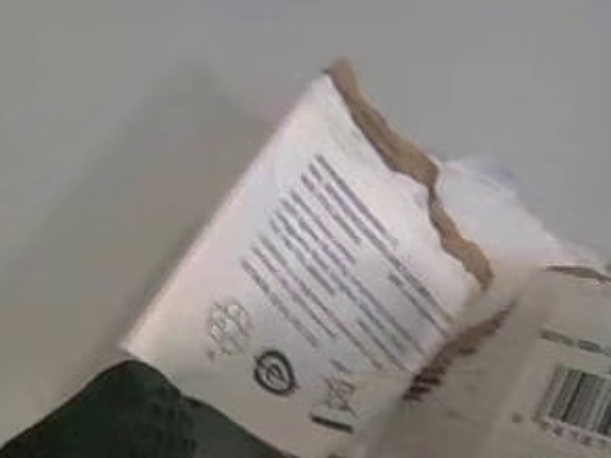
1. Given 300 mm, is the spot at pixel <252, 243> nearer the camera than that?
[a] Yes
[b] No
a
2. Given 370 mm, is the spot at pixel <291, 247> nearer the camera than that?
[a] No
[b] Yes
b
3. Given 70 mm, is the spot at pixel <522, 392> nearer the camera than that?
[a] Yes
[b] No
b
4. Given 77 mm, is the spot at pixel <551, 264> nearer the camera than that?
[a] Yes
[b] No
b
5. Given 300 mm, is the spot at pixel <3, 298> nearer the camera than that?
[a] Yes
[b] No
a
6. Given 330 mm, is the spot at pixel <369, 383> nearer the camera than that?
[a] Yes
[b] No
a
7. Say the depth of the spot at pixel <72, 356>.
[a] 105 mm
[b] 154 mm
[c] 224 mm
b
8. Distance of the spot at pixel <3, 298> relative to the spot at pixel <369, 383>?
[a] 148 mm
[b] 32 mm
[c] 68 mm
c
